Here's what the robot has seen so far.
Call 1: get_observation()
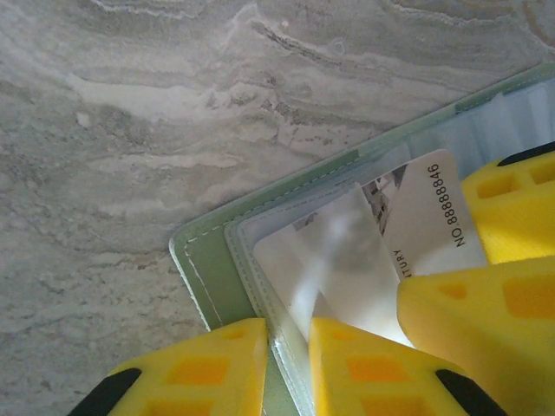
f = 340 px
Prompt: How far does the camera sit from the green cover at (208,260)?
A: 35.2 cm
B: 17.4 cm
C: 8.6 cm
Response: C

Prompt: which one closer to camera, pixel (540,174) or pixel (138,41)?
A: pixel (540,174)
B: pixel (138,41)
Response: B

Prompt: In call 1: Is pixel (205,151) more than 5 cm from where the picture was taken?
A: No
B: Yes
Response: B

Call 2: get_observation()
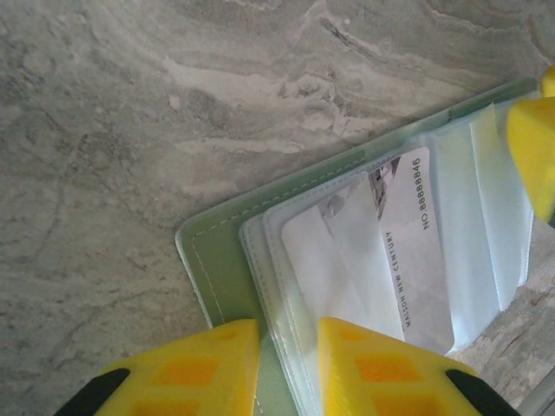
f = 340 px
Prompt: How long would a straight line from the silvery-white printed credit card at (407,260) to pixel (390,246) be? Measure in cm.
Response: 1.0 cm

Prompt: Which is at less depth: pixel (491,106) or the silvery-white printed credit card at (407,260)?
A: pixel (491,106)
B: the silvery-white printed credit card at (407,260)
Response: B

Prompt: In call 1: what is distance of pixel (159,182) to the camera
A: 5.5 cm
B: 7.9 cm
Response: B

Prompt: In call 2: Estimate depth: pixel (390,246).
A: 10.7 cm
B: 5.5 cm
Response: A

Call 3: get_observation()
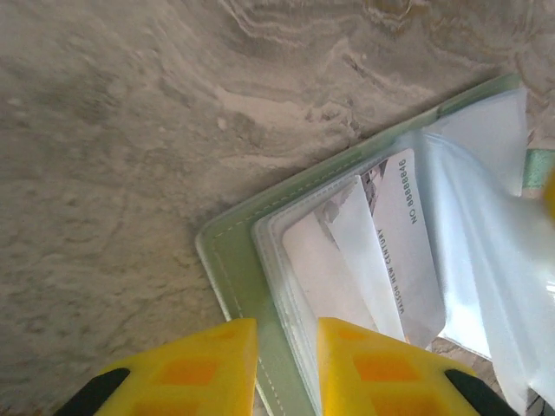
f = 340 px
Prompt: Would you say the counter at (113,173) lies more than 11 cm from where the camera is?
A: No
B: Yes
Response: A

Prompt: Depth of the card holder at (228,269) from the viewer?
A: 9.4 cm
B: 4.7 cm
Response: A

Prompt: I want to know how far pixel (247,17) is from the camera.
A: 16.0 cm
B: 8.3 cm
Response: B

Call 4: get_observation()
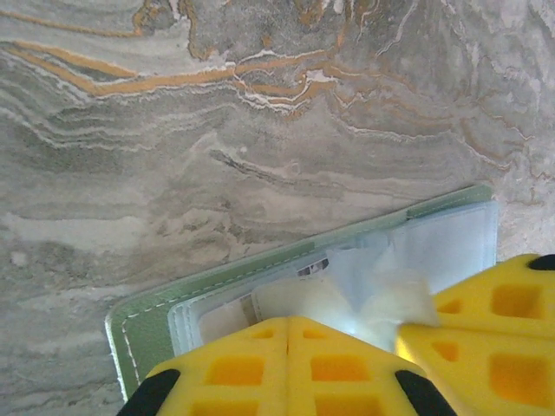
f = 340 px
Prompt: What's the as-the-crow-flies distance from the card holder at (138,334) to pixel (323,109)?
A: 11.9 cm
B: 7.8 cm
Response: B

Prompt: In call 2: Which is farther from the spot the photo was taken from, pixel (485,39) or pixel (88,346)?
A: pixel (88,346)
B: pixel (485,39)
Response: B

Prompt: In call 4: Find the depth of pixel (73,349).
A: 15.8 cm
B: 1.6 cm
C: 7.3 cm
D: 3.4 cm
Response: C

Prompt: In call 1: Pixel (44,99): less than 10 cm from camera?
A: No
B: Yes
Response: B

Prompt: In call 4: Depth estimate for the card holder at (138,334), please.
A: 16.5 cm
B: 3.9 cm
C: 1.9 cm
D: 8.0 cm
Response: D

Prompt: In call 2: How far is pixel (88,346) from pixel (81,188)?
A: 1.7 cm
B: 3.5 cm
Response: B

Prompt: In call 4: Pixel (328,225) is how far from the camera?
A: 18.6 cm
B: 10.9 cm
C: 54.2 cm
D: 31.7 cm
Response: B

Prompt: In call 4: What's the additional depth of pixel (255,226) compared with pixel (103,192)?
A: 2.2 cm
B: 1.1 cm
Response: A

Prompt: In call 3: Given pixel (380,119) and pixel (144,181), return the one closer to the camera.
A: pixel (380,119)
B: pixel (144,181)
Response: B

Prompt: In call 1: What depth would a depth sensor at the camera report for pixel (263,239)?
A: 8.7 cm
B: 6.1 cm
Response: A

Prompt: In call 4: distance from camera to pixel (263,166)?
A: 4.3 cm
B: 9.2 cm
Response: B

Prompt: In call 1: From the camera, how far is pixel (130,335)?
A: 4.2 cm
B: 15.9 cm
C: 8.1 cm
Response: C

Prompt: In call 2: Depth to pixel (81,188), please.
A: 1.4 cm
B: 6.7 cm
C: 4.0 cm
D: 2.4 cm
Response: B

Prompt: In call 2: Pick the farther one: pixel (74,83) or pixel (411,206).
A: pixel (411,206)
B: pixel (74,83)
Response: A

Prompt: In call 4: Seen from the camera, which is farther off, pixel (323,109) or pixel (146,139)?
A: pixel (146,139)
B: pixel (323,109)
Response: B

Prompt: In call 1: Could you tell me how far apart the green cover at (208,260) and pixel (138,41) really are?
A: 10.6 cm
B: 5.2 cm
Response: B

